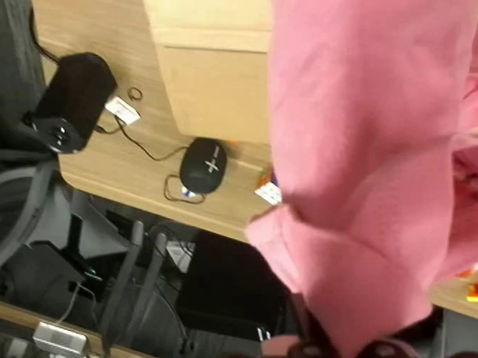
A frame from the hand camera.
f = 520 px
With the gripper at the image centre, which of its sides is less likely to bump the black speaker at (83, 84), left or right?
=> Right.
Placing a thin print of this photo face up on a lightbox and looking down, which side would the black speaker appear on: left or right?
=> Left.
